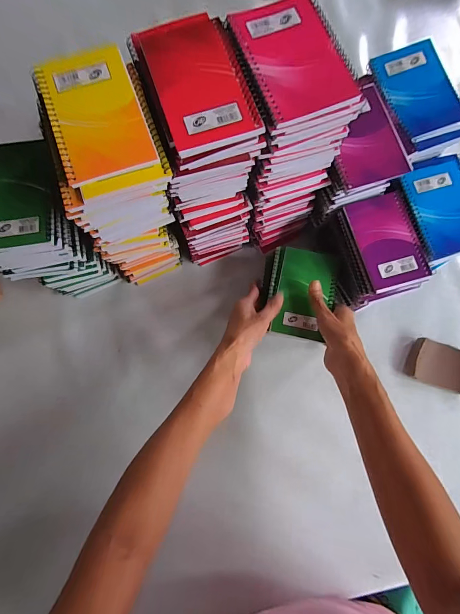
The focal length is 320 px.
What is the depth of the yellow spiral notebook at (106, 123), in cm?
29.4
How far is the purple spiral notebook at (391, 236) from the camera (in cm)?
44.1
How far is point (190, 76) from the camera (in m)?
0.29
